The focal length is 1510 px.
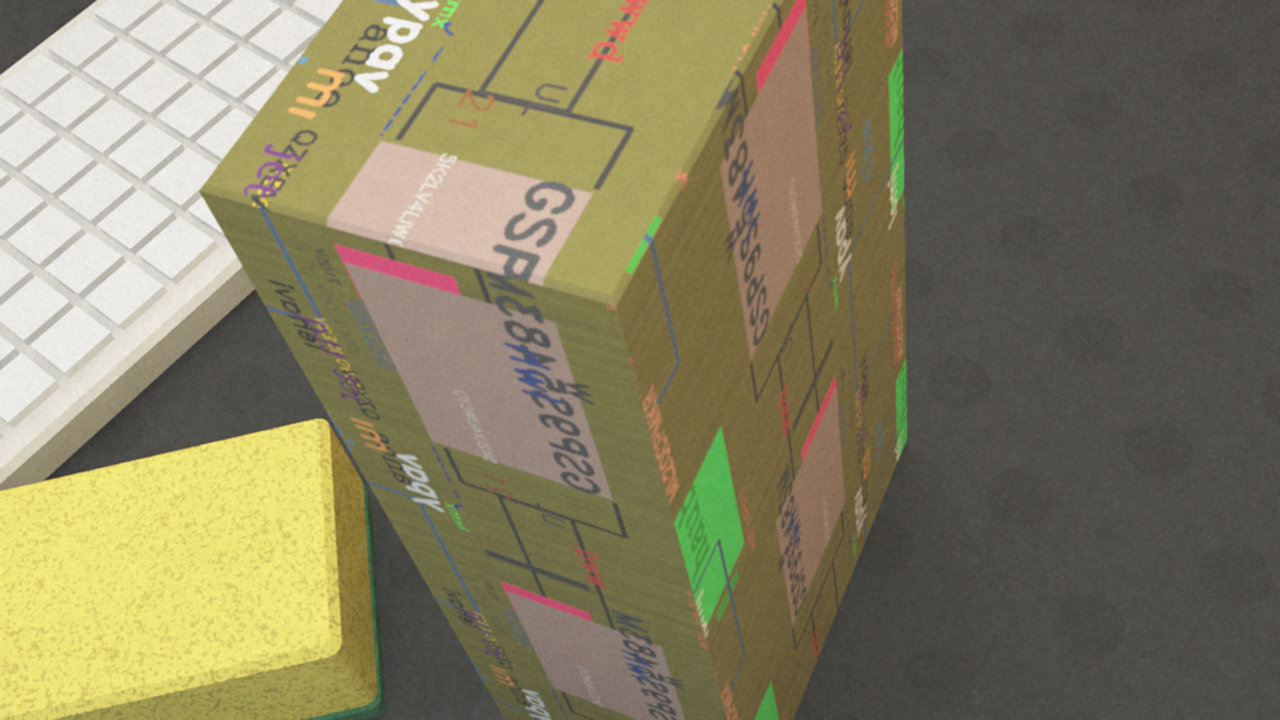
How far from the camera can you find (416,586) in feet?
1.209

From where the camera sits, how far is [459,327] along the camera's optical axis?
0.649 ft

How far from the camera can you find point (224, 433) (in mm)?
404

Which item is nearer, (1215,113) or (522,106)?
(522,106)

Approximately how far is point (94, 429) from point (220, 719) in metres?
0.107

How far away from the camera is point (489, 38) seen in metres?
0.205

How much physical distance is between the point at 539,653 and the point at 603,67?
13.6 centimetres

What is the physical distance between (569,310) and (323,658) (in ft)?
0.549

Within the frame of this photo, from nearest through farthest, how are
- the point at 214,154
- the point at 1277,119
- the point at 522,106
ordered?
the point at 522,106
the point at 1277,119
the point at 214,154

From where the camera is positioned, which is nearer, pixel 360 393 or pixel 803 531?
pixel 360 393

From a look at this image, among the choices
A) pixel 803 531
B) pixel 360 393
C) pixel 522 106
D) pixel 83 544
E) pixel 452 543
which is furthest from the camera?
pixel 83 544

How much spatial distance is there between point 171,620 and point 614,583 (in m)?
0.130

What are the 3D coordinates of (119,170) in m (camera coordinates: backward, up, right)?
(-0.448, 0.056, -0.154)

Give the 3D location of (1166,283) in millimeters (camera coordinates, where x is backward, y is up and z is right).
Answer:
(-387, 20, 134)

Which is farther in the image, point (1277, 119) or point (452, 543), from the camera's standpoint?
point (1277, 119)

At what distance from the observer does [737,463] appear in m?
0.240

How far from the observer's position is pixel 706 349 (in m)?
0.211

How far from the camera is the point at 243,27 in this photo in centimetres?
47.3

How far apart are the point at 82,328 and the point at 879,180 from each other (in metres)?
0.238

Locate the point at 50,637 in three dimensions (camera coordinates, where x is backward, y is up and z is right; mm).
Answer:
(-333, -61, -130)

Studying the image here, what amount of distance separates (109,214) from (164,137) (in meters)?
0.031

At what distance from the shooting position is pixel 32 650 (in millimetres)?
332

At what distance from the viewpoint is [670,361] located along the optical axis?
0.652 feet
